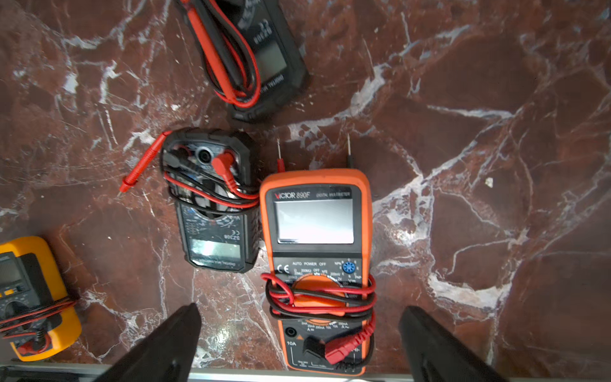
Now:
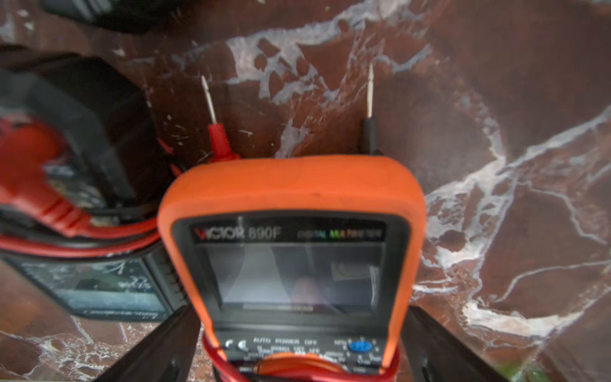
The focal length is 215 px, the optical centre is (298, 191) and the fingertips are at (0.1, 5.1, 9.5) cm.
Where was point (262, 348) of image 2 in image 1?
[296, 271]
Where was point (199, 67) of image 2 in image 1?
[274, 135]
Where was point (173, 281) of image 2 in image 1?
[253, 233]
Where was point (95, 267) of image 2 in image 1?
[218, 222]
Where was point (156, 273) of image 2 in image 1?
[245, 228]
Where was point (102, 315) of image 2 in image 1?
[206, 263]
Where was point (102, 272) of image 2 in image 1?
[220, 226]
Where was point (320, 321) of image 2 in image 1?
[327, 249]
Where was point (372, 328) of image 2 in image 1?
[353, 253]
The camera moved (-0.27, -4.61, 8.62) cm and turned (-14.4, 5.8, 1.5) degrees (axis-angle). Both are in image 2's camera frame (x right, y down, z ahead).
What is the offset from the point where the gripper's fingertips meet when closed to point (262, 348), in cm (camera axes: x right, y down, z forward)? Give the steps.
Same point in image 1: (296, 271)
Lens distortion: small
With the camera's turn undone = (296, 271) rotated by (14.4, -5.8, -1.5) degrees = (276, 214)
Parallax in y = 214 - 348 = -134 px
Pixels from centre = 214 - 191 = 23 px
Depth = (focal length * move down - pixels from centre * move ahead) / parallax = (215 * (-4.61) - 23 * 8.62) / (-134) = (-991.15 - 198.26) / (-134) = -1189.41 / (-134) = 8.9 cm
Right of the camera ~ -1.5 cm
Down from the camera ~ 6.0 cm
From the fingertips = (right, down, depth) - fingertips = (-1.5, 6.0, 8.9) - (0.1, 5.1, 9.5) = (-1.6, 0.9, -0.6) cm
Between the fingers? yes
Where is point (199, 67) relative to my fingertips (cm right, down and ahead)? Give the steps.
Same point in image 1: (274, 135)
Lens distortion: small
With the camera's turn undone = (274, 135) rotated by (14.4, -5.8, -1.5) degrees = (245, 71)
Parallax in x = 245 - 199 = 46 px
Pixels from centre = 245 - 298 = -53 px
Depth = (focal length * move right - pixels from centre * move ahead) / parallax = (215 * (-0.27) - (-53) * 8.62) / 46 = (-58.05 - (-456.86)) / 46 = 398.81 / 46 = 8.7 cm
Right of the camera ~ -4.0 cm
Down from the camera ~ -4.7 cm
From the fingertips = (right, down, depth) - fingertips = (-4.0, -4.7, 8.7) - (0.1, 5.1, 9.5) = (-4.1, -9.8, -0.8) cm
Between the fingers? no
